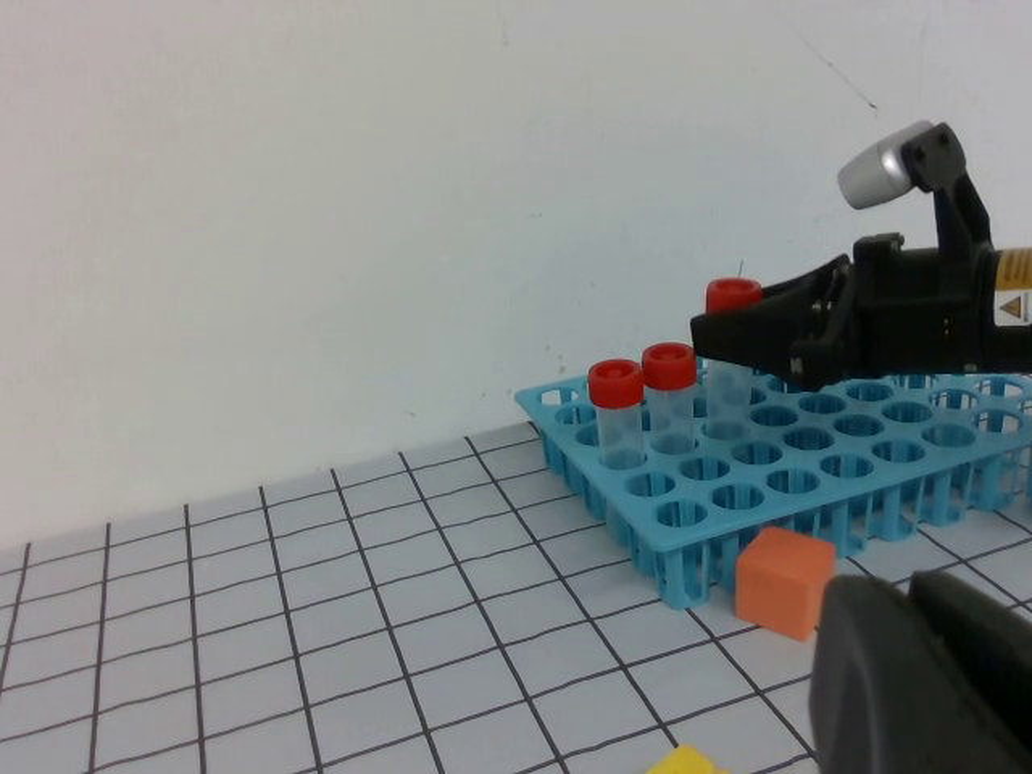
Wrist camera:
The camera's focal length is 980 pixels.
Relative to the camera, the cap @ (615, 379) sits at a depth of 51 centimeters.
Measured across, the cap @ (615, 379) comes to 3 centimeters.
